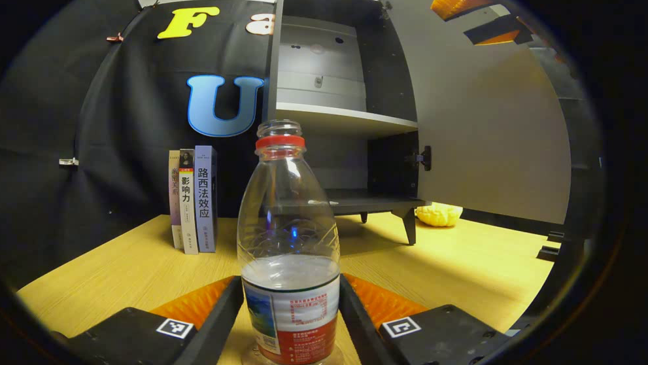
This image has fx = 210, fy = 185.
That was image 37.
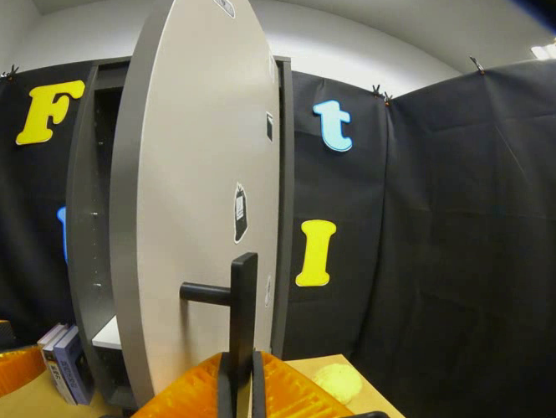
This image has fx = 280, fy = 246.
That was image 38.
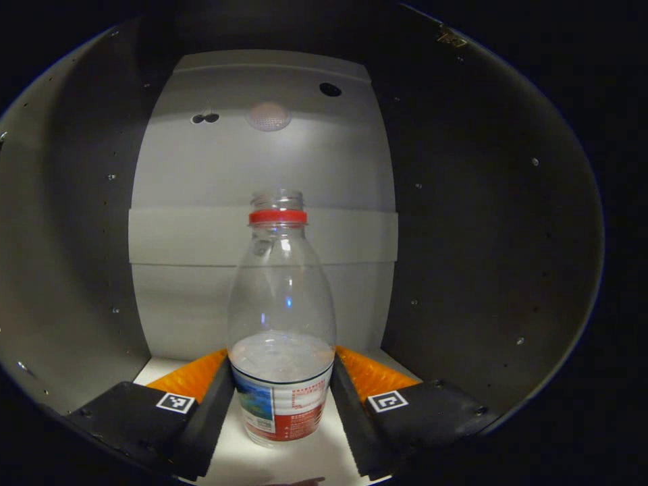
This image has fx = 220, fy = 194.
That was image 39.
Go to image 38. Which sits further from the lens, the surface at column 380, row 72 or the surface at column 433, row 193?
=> the surface at column 380, row 72
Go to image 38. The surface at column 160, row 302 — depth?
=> about 3.9 inches
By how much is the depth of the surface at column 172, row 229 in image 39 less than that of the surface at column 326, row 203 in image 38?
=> 32.5 inches
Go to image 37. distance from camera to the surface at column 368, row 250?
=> about 19.1 inches
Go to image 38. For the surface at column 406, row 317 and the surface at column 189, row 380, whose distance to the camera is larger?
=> the surface at column 406, row 317
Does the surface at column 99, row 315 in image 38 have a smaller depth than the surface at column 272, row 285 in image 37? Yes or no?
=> no
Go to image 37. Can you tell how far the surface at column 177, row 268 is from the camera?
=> about 11.7 inches
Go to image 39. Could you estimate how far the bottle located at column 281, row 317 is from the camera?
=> about 3.9 inches
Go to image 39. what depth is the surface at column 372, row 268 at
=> about 10.9 inches
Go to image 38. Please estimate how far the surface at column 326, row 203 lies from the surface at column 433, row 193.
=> about 17.2 inches
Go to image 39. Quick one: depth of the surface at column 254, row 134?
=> about 8.6 inches
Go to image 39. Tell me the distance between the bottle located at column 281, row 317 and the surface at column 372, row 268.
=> about 7.8 inches
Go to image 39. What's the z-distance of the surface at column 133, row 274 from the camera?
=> about 7.3 inches
